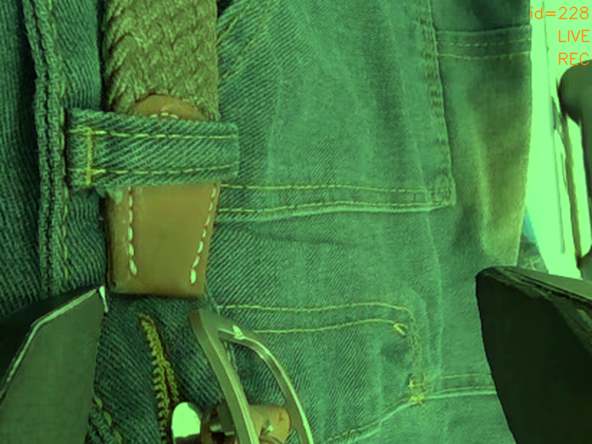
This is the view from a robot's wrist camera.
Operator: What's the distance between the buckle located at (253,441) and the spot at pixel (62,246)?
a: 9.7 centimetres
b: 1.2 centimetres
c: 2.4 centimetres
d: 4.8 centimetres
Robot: d
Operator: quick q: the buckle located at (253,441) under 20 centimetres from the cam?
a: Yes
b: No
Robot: a
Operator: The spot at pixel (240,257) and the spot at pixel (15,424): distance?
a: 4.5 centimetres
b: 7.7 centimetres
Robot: b
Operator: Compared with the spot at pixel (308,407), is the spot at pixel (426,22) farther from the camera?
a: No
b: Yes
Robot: b
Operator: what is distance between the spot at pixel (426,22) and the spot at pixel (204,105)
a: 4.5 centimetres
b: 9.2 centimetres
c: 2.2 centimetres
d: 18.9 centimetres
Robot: d
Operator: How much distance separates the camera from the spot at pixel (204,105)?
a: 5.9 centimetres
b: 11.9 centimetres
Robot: b
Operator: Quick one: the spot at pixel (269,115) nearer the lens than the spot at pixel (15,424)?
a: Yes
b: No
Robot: b
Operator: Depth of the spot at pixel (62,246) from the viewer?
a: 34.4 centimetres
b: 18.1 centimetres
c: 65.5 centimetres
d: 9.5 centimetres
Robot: d
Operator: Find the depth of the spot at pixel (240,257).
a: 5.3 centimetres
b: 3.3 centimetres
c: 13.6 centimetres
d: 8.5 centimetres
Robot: c
